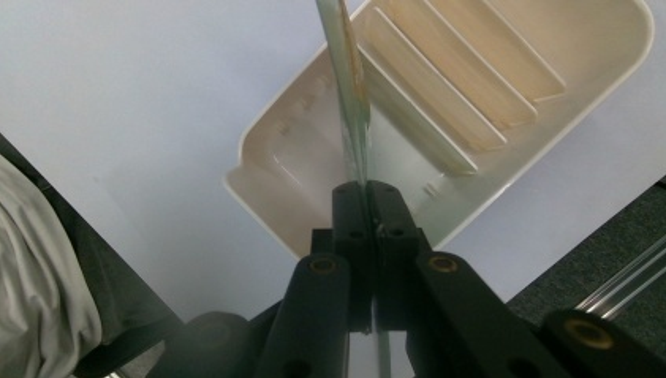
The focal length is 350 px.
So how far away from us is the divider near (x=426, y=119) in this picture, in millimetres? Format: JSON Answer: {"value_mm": 260}
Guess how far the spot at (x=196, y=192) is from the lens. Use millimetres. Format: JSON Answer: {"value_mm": 310}
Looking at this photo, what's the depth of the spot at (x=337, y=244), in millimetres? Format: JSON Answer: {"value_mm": 83}
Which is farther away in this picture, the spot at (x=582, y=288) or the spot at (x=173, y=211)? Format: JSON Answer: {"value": "spot at (x=582, y=288)"}
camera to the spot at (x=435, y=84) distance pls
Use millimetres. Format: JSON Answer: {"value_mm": 250}
